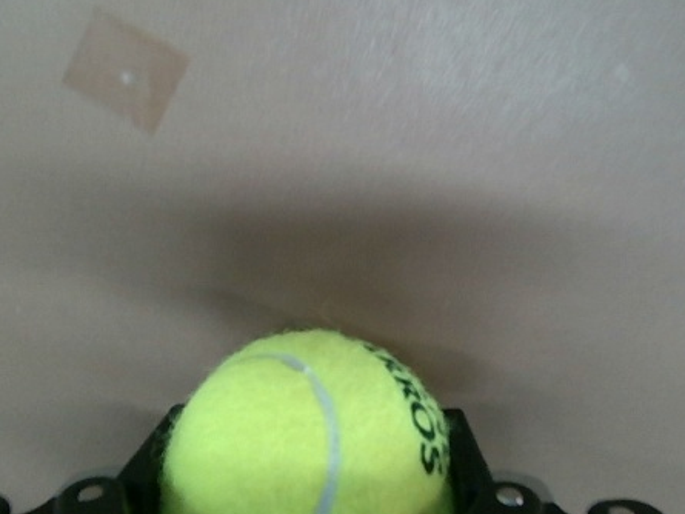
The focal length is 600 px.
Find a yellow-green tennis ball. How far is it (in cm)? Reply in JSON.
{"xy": [307, 462], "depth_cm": 11.5}
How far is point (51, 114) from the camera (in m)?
0.164
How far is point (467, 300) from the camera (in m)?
0.161
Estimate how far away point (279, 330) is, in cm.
16.8
